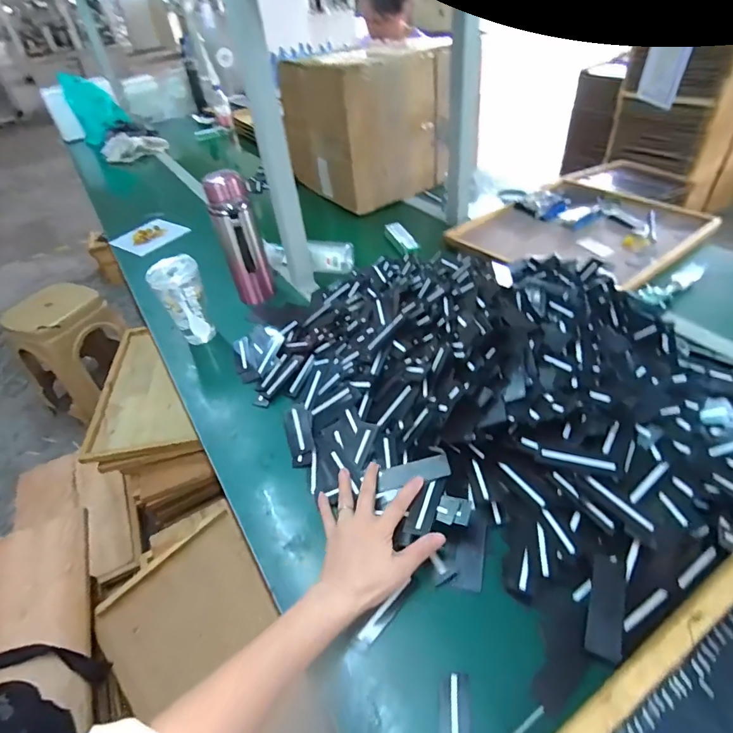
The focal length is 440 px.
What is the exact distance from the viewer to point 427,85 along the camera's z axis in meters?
1.059

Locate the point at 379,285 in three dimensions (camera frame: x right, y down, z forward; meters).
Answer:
(0.025, -0.155, 0.839)

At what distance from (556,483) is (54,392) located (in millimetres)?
1953

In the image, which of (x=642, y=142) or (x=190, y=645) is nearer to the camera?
(x=190, y=645)

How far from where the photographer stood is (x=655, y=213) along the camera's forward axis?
41.17 inches

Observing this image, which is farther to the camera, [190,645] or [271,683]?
[190,645]

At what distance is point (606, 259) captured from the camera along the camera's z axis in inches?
36.90

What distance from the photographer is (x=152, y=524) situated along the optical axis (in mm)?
1102

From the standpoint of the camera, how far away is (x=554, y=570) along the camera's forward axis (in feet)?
1.493

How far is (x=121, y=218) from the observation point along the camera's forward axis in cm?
203.8

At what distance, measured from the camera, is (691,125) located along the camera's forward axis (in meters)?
2.075

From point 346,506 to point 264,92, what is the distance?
26.04 inches

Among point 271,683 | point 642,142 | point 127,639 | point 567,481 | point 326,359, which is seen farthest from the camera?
point 642,142

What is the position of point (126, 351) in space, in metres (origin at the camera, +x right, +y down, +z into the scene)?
(-0.715, -0.044, 1.297)

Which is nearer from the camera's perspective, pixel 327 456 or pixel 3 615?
pixel 327 456

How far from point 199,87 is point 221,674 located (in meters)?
2.532

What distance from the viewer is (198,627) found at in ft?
2.726

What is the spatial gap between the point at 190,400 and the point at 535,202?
2.987ft

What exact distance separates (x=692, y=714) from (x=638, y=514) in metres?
0.192

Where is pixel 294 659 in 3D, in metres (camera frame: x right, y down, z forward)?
(-0.066, 0.270, 0.401)

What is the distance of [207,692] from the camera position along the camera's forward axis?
0.370m

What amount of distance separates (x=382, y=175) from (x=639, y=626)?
3.462 feet

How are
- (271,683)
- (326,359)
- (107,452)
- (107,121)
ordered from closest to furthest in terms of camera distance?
(271,683), (326,359), (107,452), (107,121)
